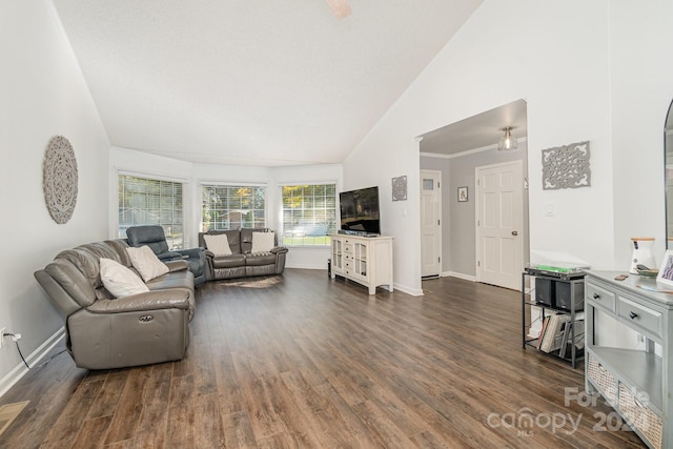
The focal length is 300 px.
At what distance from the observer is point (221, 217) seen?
6781 millimetres

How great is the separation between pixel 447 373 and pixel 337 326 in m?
1.26

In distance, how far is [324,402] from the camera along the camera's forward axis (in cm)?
186

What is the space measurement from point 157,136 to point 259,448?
484cm

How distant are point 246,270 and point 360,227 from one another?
2.36 metres

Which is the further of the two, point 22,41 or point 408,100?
point 408,100

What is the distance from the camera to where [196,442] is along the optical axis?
1.53m

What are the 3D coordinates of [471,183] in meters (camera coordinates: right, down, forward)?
(2.38, -0.72, 5.37)

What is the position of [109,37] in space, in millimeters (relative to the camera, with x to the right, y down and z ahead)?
(-2261, -1867, 3037)

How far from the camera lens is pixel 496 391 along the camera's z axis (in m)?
1.95

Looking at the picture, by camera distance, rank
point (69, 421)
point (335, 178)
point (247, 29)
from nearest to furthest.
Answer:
1. point (69, 421)
2. point (247, 29)
3. point (335, 178)

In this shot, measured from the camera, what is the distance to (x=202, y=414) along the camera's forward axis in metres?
1.75

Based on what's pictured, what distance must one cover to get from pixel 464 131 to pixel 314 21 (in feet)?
7.67

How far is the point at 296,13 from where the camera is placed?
10.0ft

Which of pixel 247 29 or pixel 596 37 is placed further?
pixel 247 29

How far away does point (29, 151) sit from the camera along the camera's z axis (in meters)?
2.38

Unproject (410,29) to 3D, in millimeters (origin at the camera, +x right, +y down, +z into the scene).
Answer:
(839, -2200, 3443)

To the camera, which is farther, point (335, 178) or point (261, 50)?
point (335, 178)

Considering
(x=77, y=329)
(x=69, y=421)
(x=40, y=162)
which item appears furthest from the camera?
(x=40, y=162)

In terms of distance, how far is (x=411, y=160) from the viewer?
4352 millimetres

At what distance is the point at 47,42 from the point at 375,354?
3.92 metres

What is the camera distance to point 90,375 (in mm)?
2230

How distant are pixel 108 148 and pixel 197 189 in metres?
1.79
